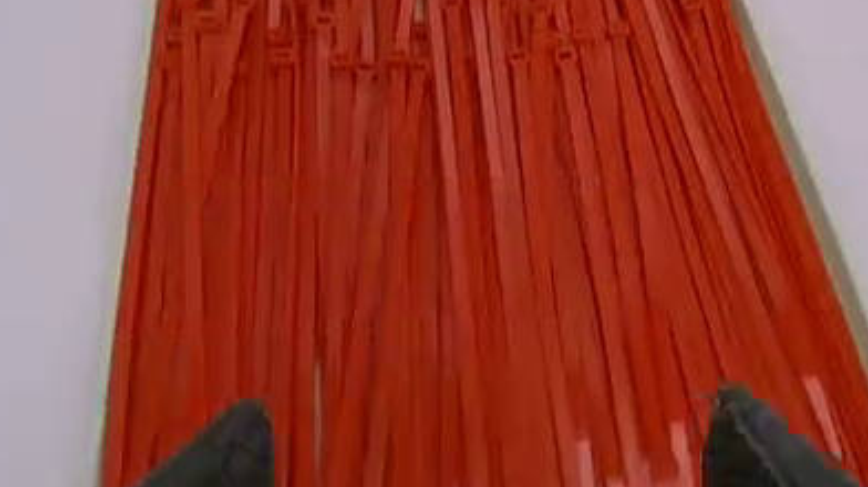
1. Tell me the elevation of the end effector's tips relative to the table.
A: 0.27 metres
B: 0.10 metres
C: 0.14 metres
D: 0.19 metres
D
